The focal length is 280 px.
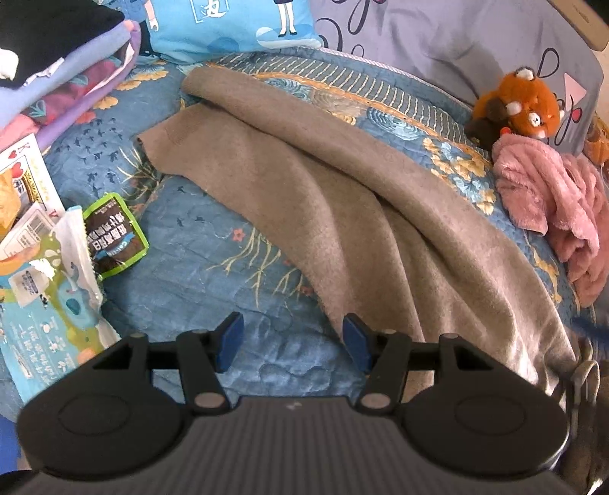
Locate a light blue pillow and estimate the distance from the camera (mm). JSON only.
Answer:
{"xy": [228, 27], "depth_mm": 358}

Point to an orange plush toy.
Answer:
(522, 104)

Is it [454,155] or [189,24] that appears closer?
[189,24]

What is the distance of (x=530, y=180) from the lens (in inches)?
13.38

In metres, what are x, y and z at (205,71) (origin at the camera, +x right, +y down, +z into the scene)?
(-0.135, -0.263, 0.355)

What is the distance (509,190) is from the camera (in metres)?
0.367

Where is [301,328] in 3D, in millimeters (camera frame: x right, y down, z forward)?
(5, 65, 212)

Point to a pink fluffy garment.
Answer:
[551, 205]

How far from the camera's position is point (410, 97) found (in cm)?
47.9

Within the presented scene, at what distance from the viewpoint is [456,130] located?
468mm

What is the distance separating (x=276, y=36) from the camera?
418mm

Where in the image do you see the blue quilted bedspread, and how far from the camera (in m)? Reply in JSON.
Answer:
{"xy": [198, 266], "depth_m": 0.224}

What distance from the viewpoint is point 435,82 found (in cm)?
49.7

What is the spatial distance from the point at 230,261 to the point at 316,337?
9.4 cm

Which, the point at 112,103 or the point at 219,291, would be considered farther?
the point at 112,103

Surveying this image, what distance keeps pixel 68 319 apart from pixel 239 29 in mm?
483

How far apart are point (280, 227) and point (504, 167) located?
1.304 feet

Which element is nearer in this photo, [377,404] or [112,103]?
[377,404]

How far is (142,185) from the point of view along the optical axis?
12.10 inches

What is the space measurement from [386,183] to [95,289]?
263mm

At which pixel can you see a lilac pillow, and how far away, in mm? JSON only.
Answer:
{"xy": [456, 41], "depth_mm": 417}

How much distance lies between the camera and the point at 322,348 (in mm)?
207

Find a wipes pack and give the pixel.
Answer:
[45, 304]
